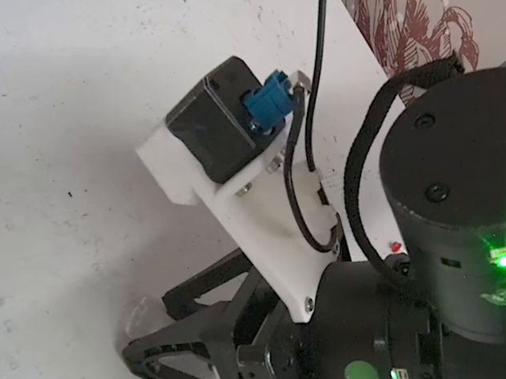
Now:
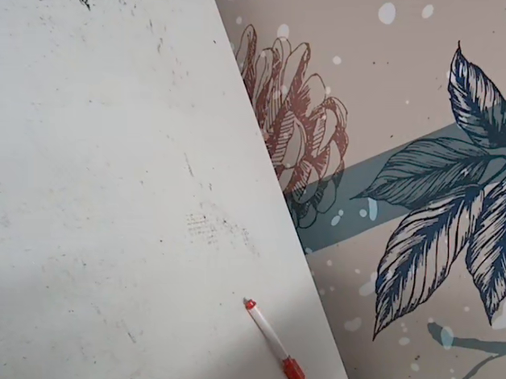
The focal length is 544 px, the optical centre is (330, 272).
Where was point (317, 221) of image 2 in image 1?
hidden
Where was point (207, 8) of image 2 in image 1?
out of view
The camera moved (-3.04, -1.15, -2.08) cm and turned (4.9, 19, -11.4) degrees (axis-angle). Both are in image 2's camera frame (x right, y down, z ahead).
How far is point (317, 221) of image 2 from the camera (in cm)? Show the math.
Same point in image 1: hidden, so can't triangulate
Estimated depth ≈ 77.2 cm
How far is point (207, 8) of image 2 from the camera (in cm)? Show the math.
Same point in image 1: out of view, so can't triangulate
Estimated depth ≈ 65.1 cm
